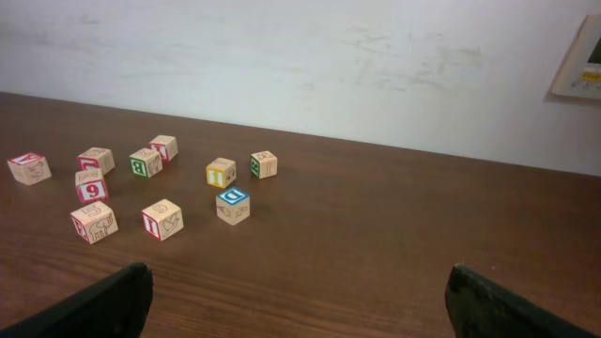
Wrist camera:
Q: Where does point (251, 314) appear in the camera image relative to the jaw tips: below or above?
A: below
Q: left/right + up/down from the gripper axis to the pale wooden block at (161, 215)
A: left: 151 millimeters; down: 115 millimeters
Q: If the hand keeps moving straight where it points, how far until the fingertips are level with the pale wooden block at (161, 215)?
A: about 209 millimeters
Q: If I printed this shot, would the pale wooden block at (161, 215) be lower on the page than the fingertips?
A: no
